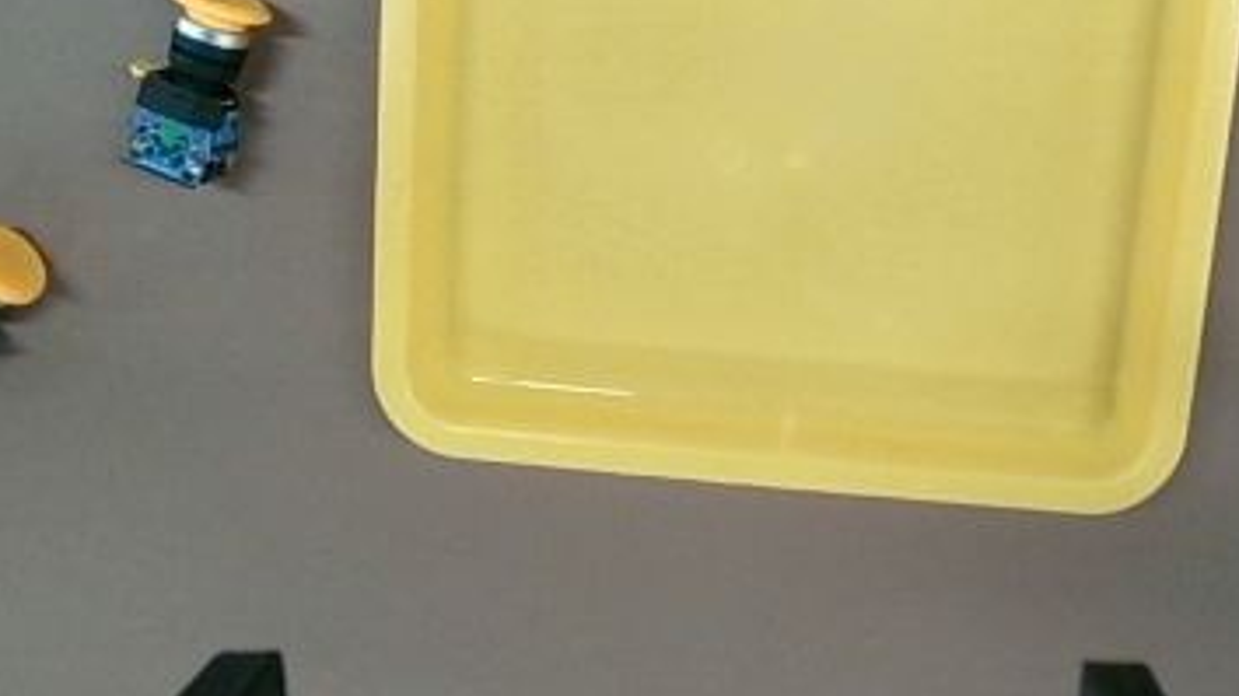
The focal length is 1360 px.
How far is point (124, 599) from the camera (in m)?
0.611
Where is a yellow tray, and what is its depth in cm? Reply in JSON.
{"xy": [817, 148], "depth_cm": 56.3}
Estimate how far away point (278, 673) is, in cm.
15.7
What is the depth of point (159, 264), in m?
0.584
